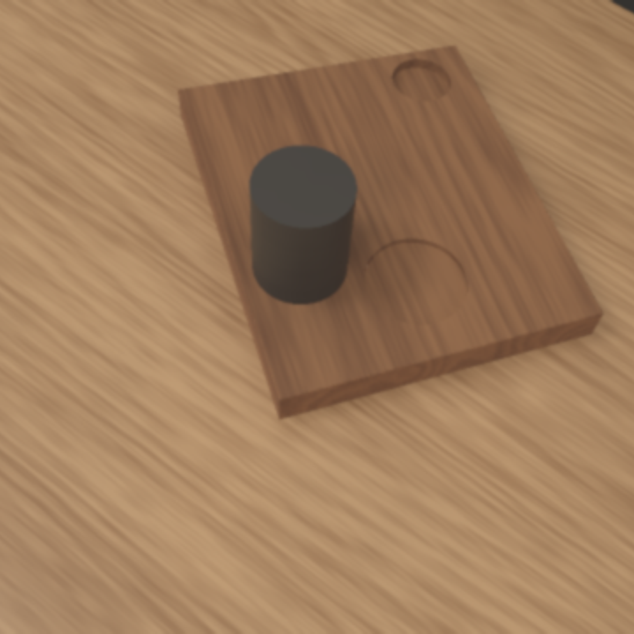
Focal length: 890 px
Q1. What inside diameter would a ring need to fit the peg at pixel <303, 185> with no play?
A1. 4.4 cm

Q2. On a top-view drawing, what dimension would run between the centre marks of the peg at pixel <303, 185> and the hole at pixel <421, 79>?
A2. 14.2 cm

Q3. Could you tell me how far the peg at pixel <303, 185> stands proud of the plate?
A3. 5.7 cm

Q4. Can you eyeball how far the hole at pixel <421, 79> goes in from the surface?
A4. 0.6 cm

